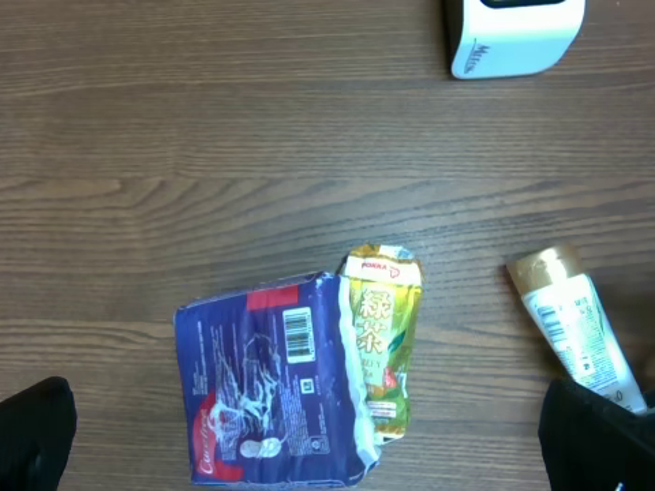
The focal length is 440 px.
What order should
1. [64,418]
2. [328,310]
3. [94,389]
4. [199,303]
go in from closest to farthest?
[64,418] → [328,310] → [199,303] → [94,389]

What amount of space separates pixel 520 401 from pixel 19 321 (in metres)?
0.415

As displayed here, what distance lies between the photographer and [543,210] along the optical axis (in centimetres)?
37.7

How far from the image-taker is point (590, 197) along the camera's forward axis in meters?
0.379

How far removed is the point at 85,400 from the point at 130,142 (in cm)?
22.3

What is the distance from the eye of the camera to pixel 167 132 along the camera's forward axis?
0.385m

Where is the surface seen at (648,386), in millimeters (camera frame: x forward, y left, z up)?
(356, -248, -109)

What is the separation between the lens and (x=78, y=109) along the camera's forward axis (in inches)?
15.27

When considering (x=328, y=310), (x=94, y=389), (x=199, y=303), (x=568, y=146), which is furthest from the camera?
(x=568, y=146)

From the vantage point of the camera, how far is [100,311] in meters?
0.360

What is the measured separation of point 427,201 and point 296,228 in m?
0.112

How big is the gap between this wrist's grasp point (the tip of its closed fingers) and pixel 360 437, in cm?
19.8

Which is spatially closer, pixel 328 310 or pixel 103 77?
pixel 328 310

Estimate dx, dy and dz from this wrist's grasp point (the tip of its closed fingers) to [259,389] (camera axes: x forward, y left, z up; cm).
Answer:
(18.0, 3.5, -5.6)

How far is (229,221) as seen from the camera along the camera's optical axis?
1.223 ft

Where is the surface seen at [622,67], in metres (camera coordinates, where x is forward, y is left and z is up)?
(0.397, -0.255, 0.154)

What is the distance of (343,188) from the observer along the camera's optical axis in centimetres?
37.8

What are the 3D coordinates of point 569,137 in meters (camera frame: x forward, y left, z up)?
(0.387, -0.204, 0.092)

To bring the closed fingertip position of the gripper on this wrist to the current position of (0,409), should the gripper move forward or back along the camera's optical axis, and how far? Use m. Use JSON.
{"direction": "back", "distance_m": 0.022}

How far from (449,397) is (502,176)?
0.612ft

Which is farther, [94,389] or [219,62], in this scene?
[219,62]

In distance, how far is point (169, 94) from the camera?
391 millimetres

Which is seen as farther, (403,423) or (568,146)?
(568,146)

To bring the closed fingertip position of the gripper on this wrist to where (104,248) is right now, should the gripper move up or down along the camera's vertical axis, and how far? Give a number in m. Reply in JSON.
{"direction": "up", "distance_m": 0.031}

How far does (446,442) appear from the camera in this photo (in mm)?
348

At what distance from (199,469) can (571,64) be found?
44.0cm

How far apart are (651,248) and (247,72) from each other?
0.370 m
